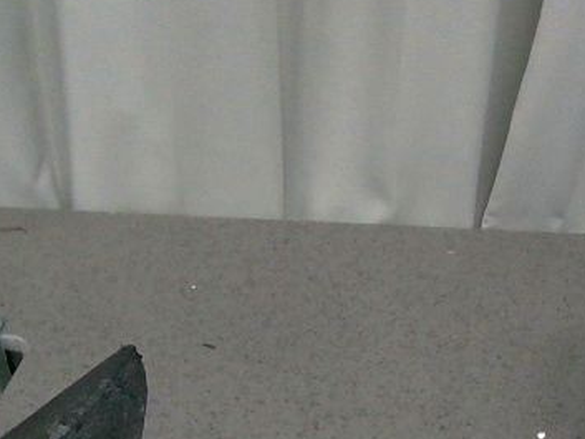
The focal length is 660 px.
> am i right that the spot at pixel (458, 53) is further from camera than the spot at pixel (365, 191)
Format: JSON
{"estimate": false}
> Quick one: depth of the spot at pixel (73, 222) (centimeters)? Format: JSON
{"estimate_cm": 65.7}
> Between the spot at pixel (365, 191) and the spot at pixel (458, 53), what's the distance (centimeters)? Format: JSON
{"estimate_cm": 15.9}
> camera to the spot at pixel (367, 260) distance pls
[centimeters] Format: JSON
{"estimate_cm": 60.4}
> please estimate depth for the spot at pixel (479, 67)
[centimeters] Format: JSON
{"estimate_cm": 56.2}
